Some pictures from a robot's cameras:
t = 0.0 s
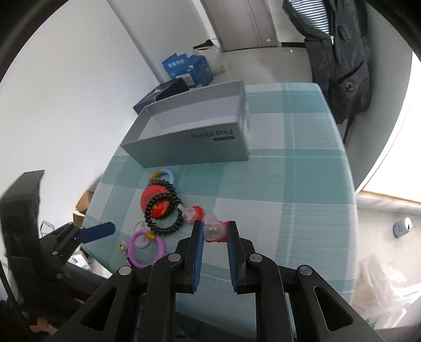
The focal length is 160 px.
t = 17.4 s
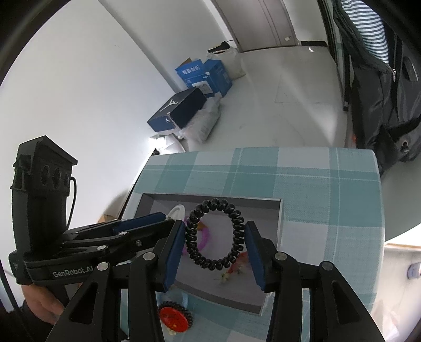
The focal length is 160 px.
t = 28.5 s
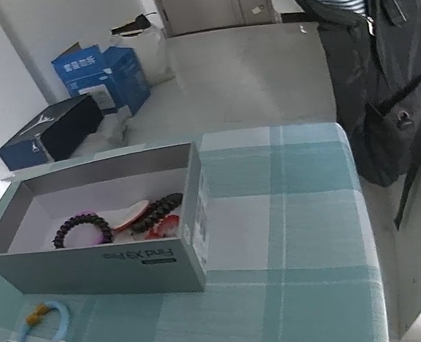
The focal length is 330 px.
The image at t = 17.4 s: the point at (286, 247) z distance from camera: 157 millimetres.
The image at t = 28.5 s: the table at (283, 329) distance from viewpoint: 186 millimetres.
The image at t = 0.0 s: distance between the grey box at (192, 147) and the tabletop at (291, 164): 120 millimetres.
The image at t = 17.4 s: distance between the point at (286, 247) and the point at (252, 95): 1138 millimetres.
